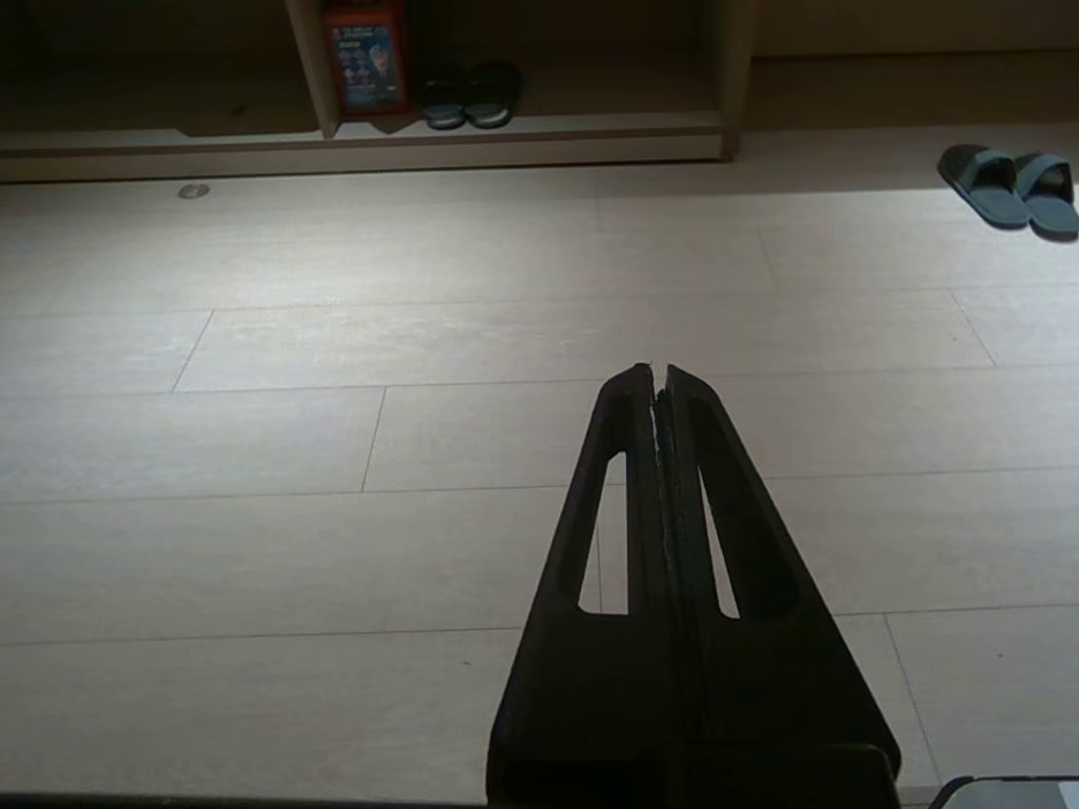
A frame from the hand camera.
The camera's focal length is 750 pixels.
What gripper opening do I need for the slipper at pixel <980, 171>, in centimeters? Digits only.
11.4
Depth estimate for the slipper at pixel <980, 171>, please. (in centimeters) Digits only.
141.2
